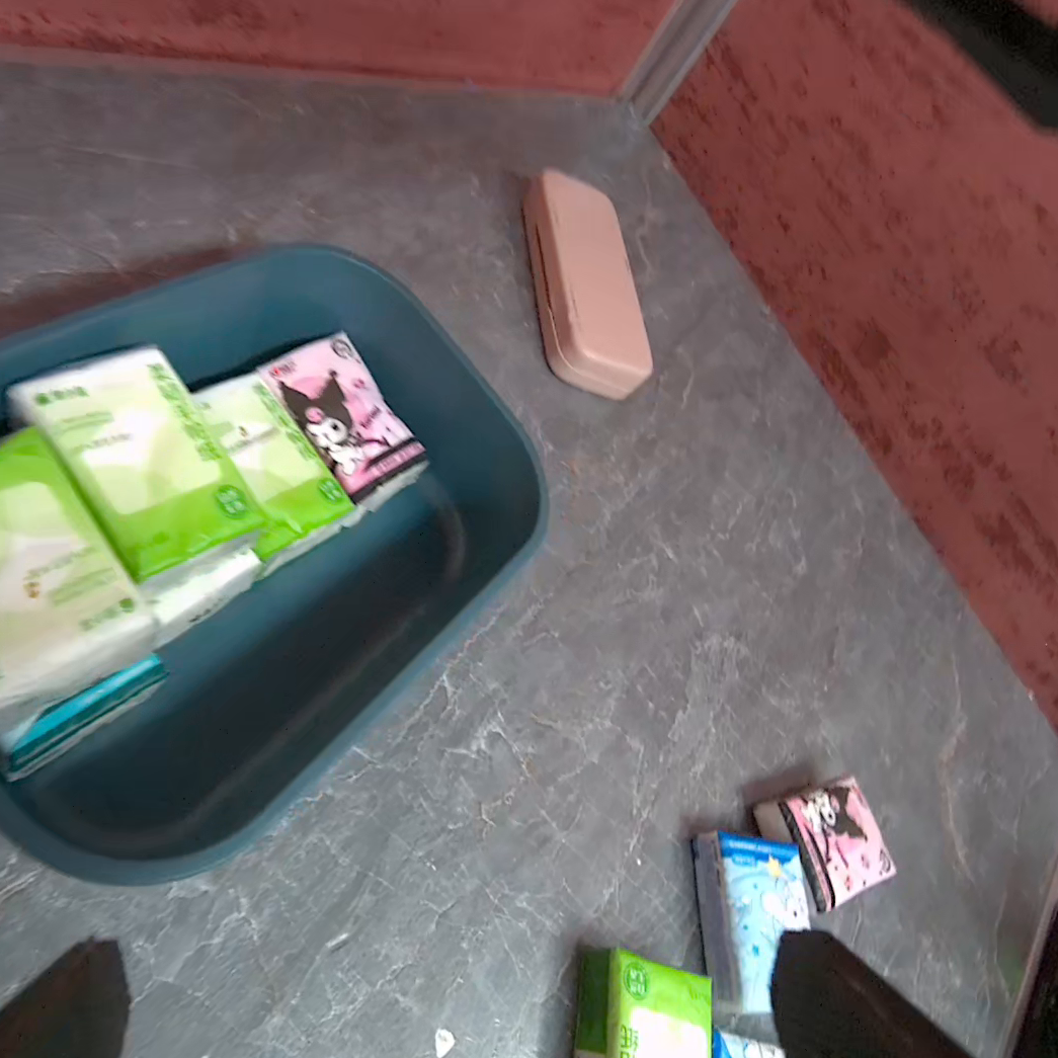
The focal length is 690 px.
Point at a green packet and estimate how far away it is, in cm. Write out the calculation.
Location: (158, 479)
Opposite edges: (77, 366), (200, 556)
Span in pixels = √((200 - 77)² + (556 - 366)²) = 226 px
Real span ≈ 7.5 cm
Distance = focal length · real span / span in pixels = 690 · 7.5 / 226 = 22.9 cm
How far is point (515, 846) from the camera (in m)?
0.309
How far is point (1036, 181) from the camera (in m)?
0.541
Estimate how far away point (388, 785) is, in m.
0.292
